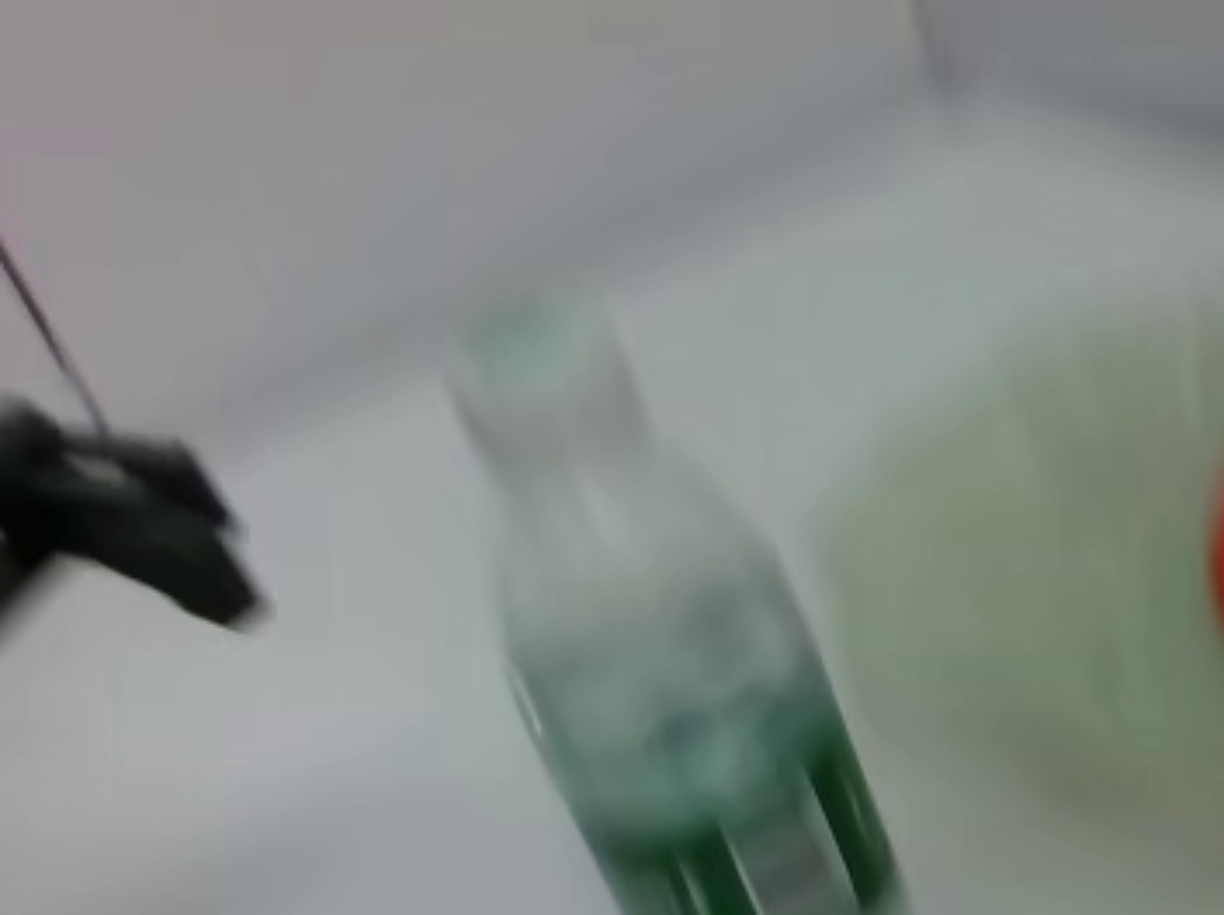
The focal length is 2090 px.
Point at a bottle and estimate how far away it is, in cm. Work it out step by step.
Pixel: (698, 726)
Edges: (521, 707), (792, 591)
Size in the image = √((792 - 521)² + (707 - 591)²) = 295 px
True size ≈ 5.6 cm
Distance from the camera = focal length · true size / size in the image = 2090 · 5.6 / 295 = 39.7 cm
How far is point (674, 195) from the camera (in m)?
0.951
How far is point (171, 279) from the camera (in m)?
0.847
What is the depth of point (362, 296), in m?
0.891
